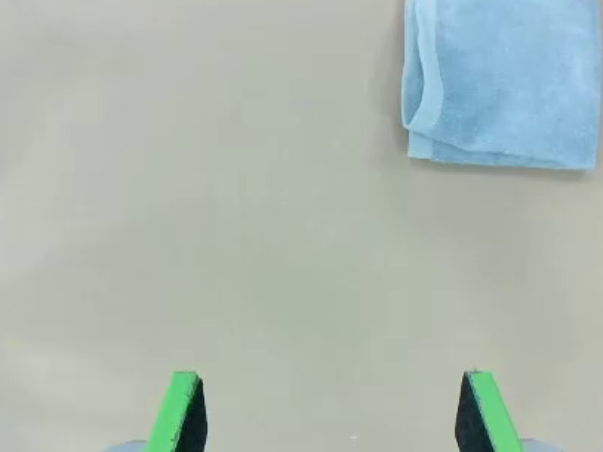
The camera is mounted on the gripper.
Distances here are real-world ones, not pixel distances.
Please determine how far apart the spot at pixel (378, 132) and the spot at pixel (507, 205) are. distance from the spot at pixel (378, 132) to the spot at pixel (507, 205) is roughly 131 millimetres
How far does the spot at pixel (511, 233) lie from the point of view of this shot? The spot at pixel (511, 233) sits 453 millimetres from the camera.
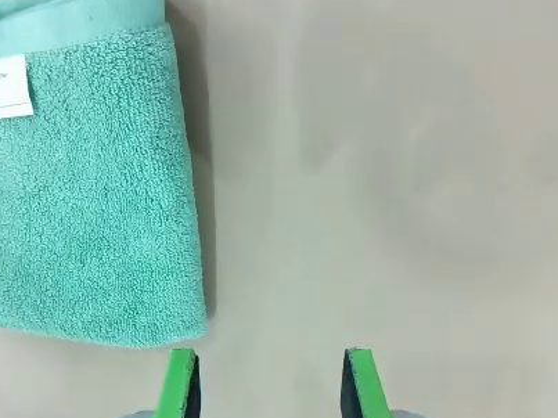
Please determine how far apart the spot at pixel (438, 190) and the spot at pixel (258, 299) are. distance from the spot at pixel (438, 190) to the spot at pixel (258, 299) is roughly 105 millimetres
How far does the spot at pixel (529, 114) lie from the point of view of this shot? The spot at pixel (529, 114) sits 196 millimetres from the camera.
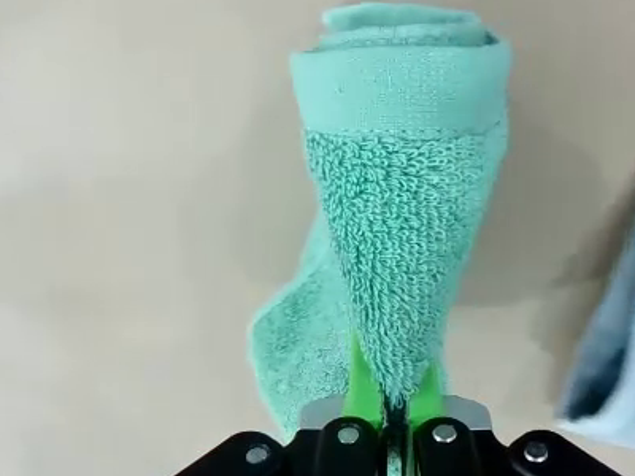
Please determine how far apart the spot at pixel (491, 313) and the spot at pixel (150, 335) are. distance from the spot at pixel (491, 313) to the spot at pixel (150, 335) is roughly 213 millimetres
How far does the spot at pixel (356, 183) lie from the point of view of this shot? The spot at pixel (356, 183) sits 121 millimetres from the camera.
